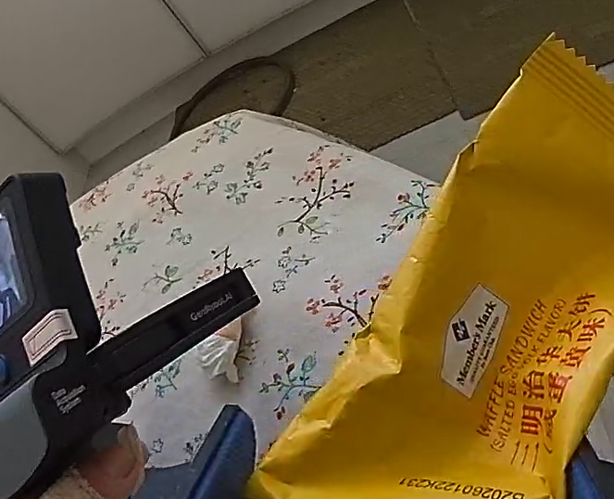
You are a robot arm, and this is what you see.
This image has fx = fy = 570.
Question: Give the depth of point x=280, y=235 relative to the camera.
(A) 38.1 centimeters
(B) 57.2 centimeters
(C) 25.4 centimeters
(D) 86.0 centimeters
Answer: A

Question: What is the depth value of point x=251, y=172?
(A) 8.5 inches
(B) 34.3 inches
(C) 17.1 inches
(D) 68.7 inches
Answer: C

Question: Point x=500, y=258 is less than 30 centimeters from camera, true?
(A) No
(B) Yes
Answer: B

